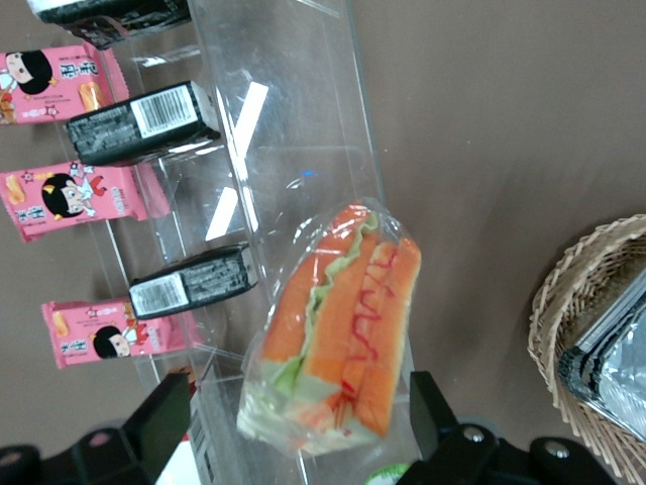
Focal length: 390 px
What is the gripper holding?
Nothing, its jaws are open
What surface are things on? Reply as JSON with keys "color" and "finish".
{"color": "brownish grey", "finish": "smooth"}
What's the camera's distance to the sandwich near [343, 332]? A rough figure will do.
around 0.13 metres
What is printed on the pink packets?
They show a cartoon girl with black hair.
